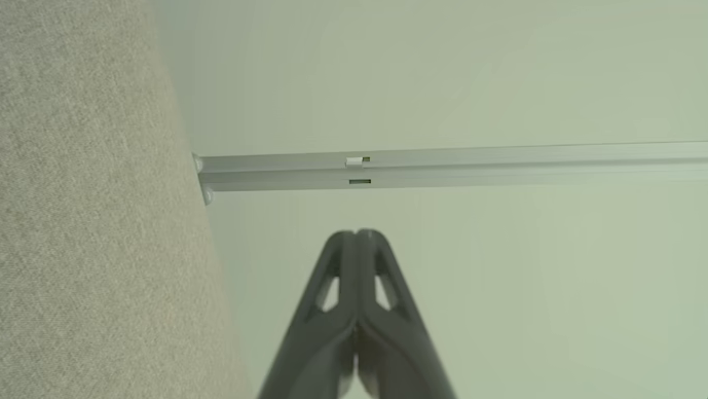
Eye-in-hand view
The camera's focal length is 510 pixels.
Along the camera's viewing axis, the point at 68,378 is 212 mm out.
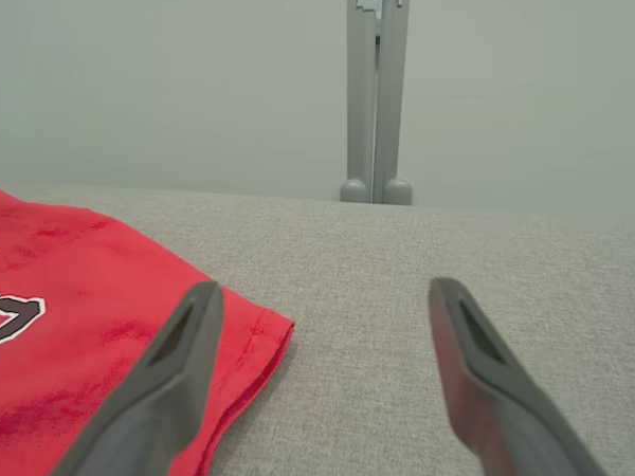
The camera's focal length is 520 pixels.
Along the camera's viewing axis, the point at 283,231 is 374 mm out.
